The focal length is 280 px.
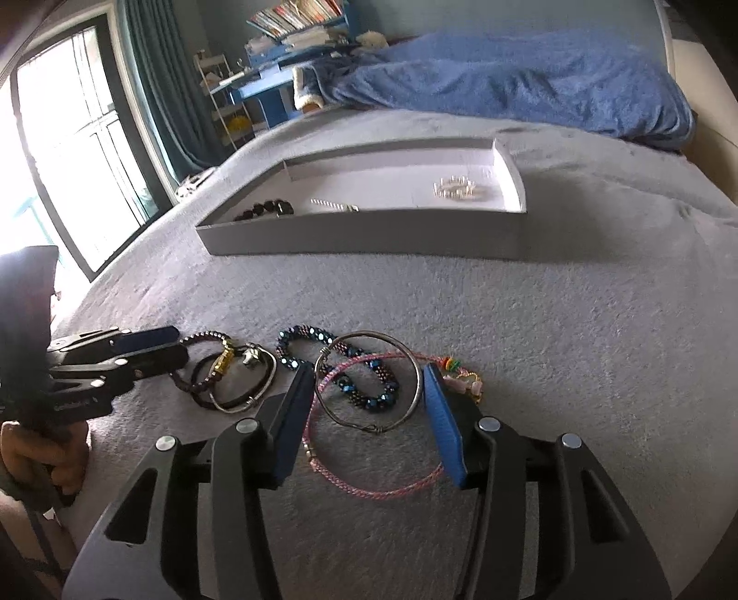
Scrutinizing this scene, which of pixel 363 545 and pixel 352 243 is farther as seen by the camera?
pixel 352 243

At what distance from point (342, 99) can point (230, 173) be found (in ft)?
1.85

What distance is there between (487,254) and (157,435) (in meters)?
0.24

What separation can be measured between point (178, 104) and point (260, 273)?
204.8 cm

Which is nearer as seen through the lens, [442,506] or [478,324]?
[442,506]

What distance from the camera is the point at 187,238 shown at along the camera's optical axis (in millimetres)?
323

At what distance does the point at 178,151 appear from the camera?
1.41m

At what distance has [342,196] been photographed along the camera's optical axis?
0.967ft

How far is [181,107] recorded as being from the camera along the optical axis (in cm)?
128.3

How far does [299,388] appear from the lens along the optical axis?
10.2cm

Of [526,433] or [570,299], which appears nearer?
[526,433]

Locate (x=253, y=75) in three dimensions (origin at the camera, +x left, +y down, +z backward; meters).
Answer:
(0.632, -1.285, -1.128)

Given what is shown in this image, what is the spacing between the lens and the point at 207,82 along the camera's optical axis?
1359 millimetres

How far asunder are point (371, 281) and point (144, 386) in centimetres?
18.5

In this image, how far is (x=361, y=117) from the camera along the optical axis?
71.5cm

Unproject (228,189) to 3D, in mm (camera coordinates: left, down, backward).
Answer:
(242, -201, -433)

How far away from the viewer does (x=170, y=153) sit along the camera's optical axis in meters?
1.38

